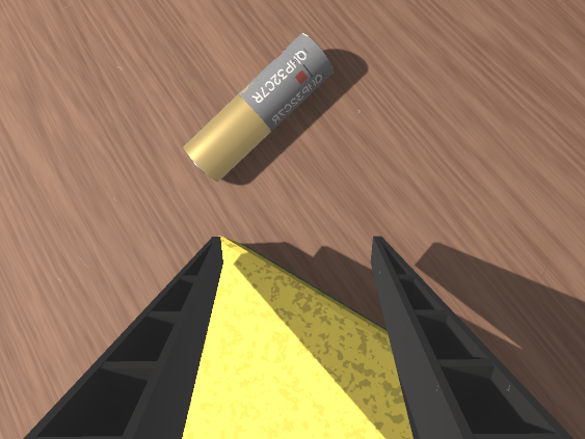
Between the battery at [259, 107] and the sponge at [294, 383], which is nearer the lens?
That's the sponge.
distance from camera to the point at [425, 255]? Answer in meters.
0.160 meters, roughly.
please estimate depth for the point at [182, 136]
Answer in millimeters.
That's 196 millimeters.
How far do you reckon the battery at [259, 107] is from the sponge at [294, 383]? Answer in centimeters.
~10.8 centimeters
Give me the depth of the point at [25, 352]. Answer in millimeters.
195 millimeters.
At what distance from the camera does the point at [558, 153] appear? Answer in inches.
Depth: 6.1 inches.
